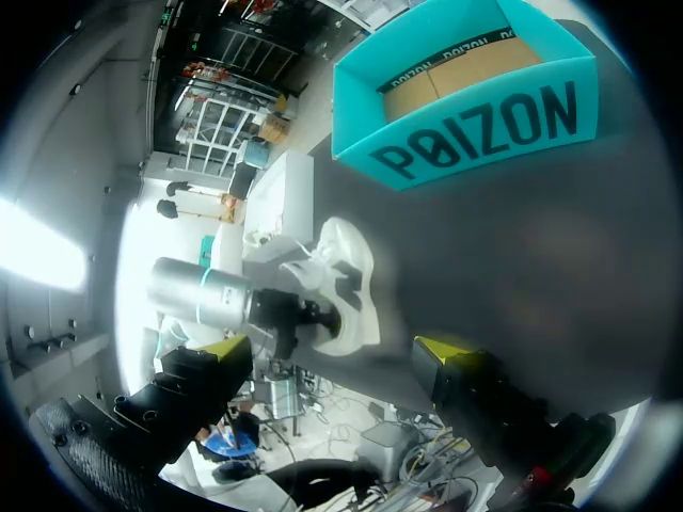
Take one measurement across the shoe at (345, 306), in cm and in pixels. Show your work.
True span ≈ 22.6 cm
Edge pixels: (318, 241), (362, 346)
Span in the image = √((362 - 318)² + (346 - 241)²) = 114 px
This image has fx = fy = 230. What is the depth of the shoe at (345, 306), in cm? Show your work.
Distance from the camera = focal length × true span / span in the image = 230 × 22.6 / 114 = 45.6 cm
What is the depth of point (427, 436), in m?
0.816
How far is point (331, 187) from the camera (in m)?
0.590
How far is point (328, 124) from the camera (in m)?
2.108
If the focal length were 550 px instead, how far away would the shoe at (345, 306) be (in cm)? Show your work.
Distance from the camera = focal length × true span / span in the image = 550 × 22.6 / 114 = 109.0 cm
